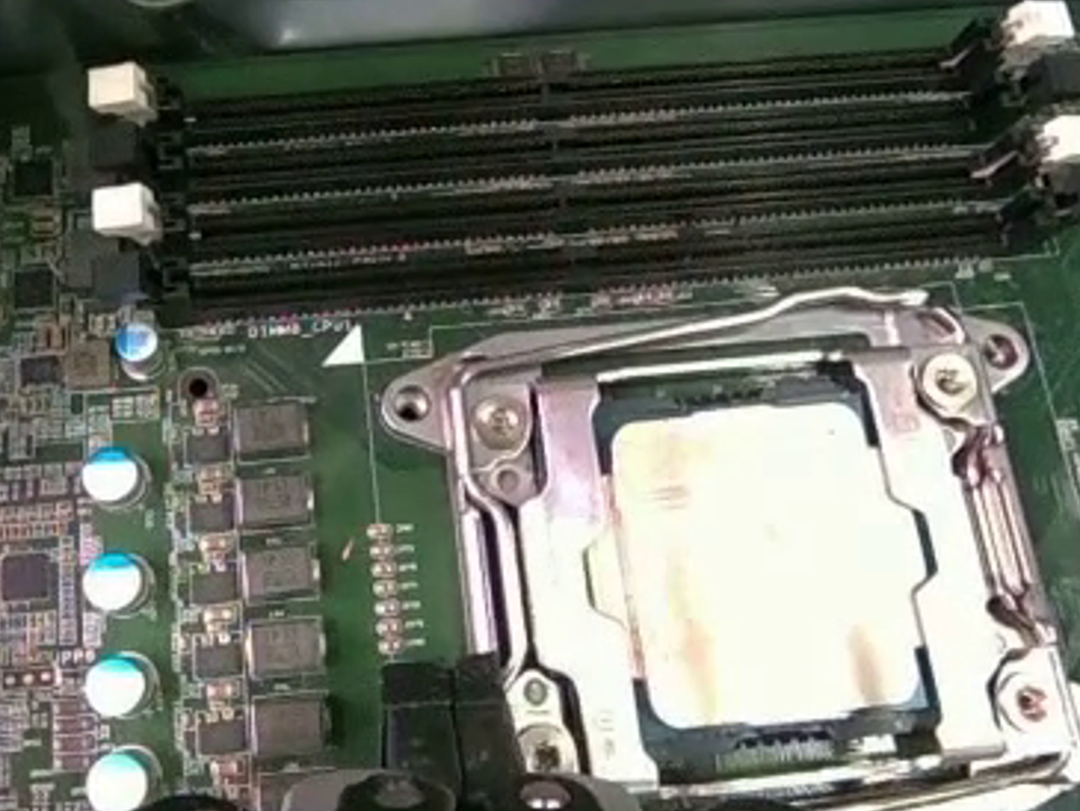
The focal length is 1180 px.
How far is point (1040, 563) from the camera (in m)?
0.175
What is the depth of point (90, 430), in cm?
17.8
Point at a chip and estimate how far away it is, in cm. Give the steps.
Pixel: (270, 430)
Endpoints: (235, 429), (309, 429)
Size in the image = 309 - 235 = 74 px
Physical size ≈ 1.1 cm
Depth = focal length · physical size / size in the image = 1180 · 1.1 / 74 = 17.5 cm
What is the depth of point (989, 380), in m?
0.183
